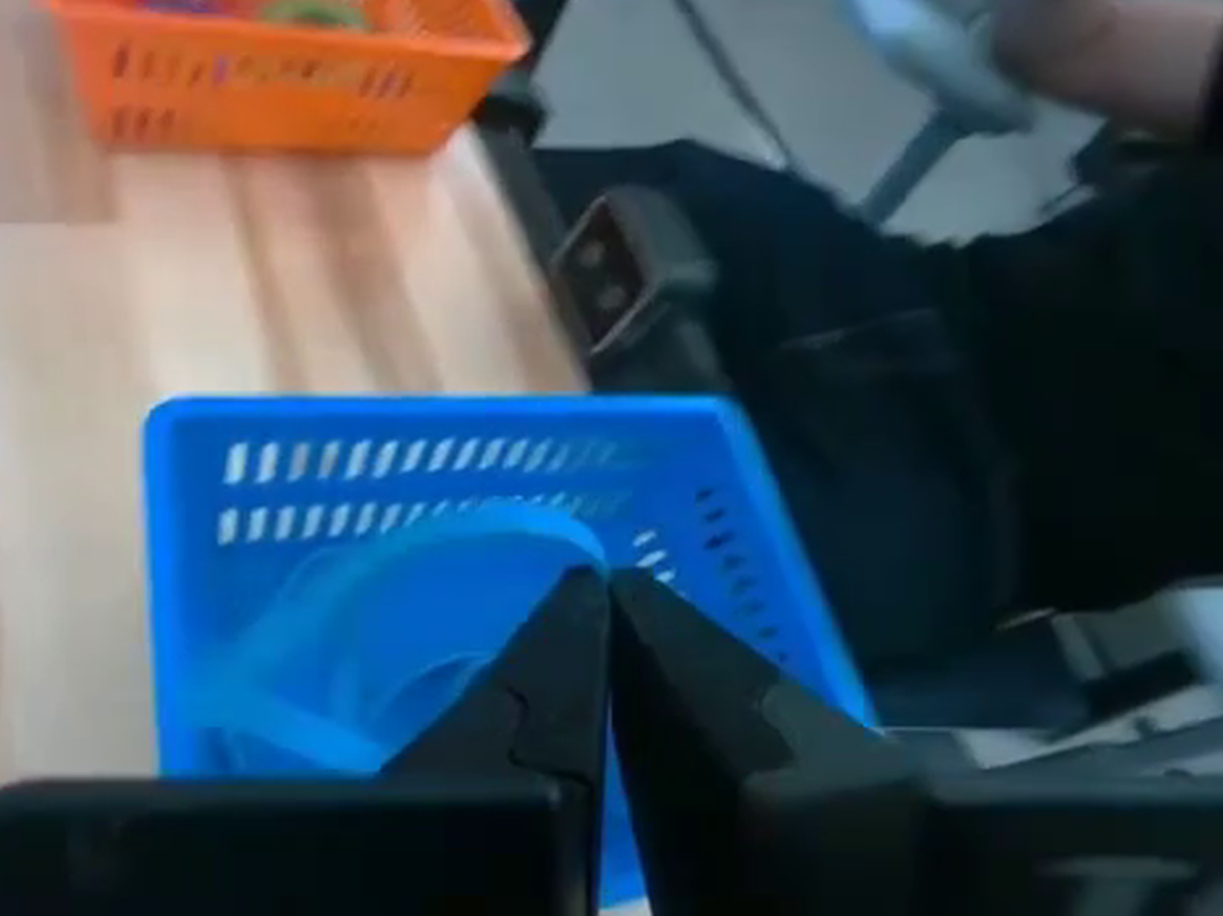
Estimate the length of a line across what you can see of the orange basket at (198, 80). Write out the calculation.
Real span ≈ 13.9 cm
Edges: (72, 61), (513, 61)
Span in pixels = 513 − 72 = 441 px
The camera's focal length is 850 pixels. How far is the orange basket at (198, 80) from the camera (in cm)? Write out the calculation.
Distance from the camera = focal length × real span ÷ span in pixels = 850 × 13.9 ÷ 441 = 26.8 cm
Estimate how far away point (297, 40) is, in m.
0.26
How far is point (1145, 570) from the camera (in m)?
0.59
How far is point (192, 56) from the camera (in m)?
0.26
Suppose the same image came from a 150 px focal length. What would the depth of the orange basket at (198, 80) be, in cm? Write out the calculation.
Distance from the camera = focal length × real span ÷ span in pixels = 150 × 13.9 ÷ 441 = 4.7 cm
